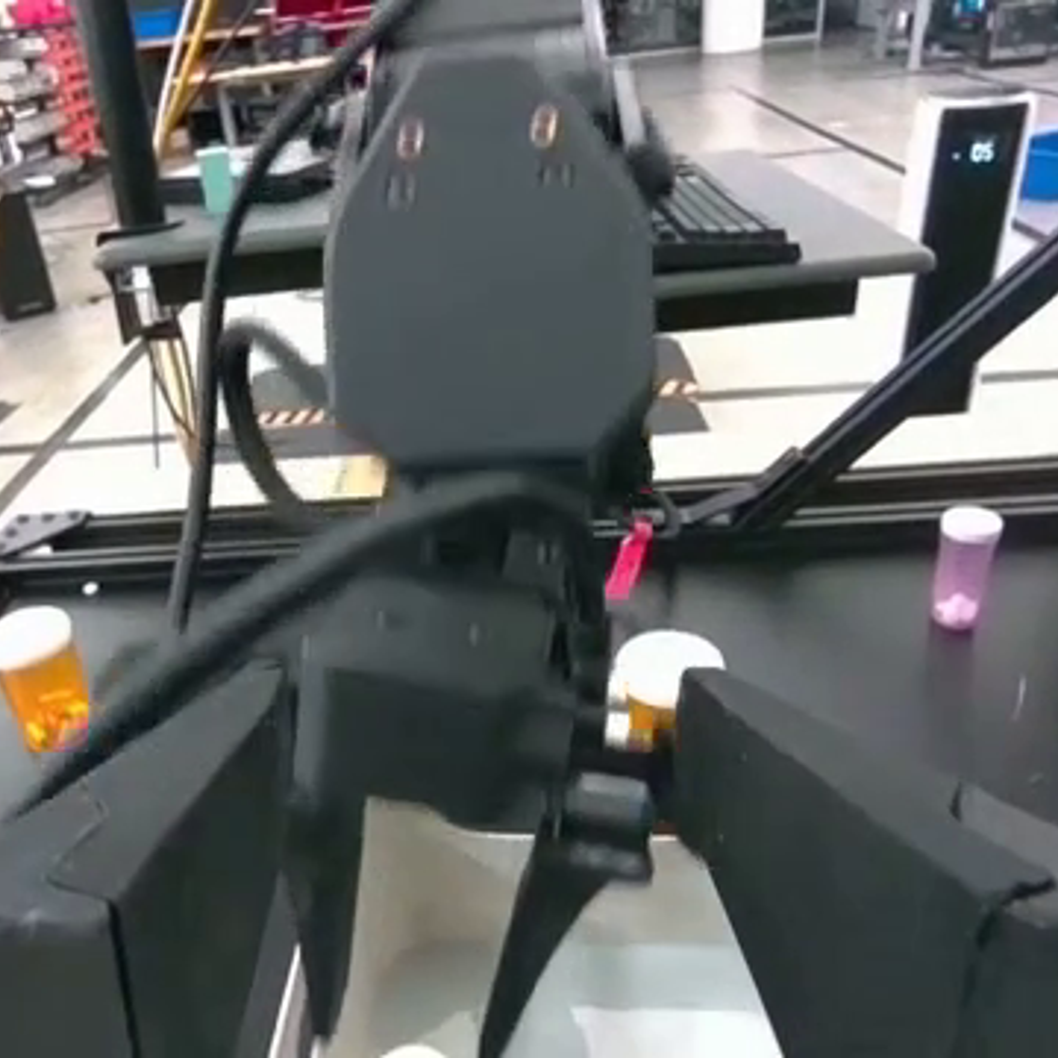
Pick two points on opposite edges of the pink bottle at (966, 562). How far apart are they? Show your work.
Actual size ≈ 6.7 cm
Edges: (957, 630), (974, 505)
Apparent size = sqrt((974 - 957)^2 + (630 - 505)^2) = 126 px
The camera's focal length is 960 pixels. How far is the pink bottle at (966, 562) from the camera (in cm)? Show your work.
Distance from the camera = focal length * actual size / apparent size = 960 * 6.7 / 126 = 51.0 cm
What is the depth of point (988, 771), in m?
0.417
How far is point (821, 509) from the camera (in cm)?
59.0
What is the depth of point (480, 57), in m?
0.171
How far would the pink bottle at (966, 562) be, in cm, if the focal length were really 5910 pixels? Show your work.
Distance from the camera = focal length * actual size / apparent size = 5910 * 6.7 / 126 = 314.3 cm
